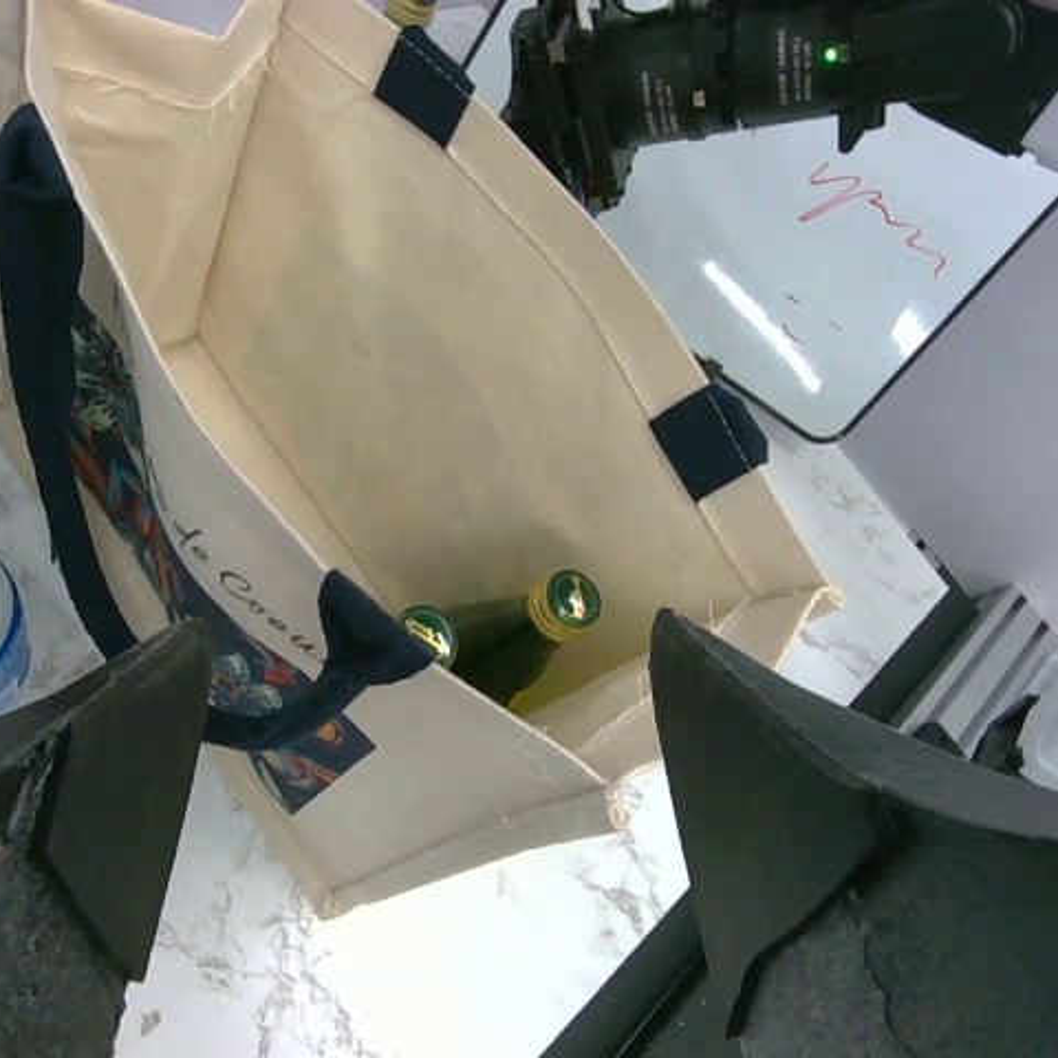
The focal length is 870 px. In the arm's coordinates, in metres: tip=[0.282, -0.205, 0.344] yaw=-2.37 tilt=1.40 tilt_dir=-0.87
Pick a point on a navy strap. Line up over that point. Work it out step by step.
Navy strap: at (49, 397)
Spot straight below the gripper: (186, 880)
Offset right in the picture ≈ -0.090 m
Offset up in the picture ≈ 0.137 m
Picture right, in the arm's axes = (cos(yaw), sin(yaw)) = (cos(-2.37), sin(-2.37)) = (-0.717, -0.697)
Picture up, in the arm's axes = (-sin(yaw), cos(yaw)) = (0.697, -0.717)
Move = offset right * picture right + offset up * picture up = -0.090 * (-0.717, -0.697) + 0.137 * (0.697, -0.717) = (0.160, -0.035) m
Goal = tip + move = (0.282, -0.205) + (0.160, -0.035) = (0.442, -0.240) m
Distance to move = sqrt(0.160^2 + (-0.035)^2) = 0.164 m
Lined up before the move (within 0.02 m)? 0.164 >= 0.02, so no
